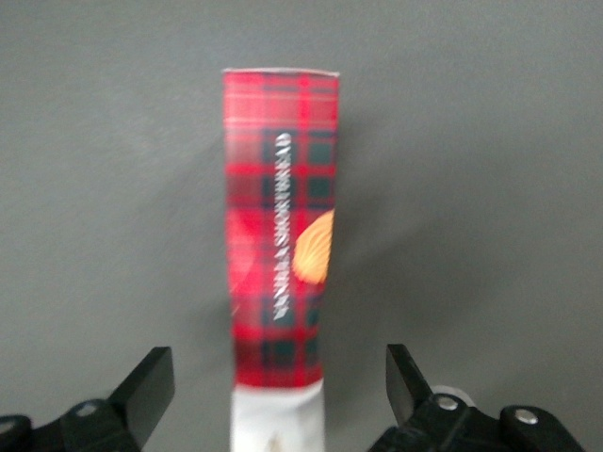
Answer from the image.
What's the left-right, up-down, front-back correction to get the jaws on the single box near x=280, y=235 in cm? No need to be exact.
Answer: 0 to the right / 6 up / 2 back
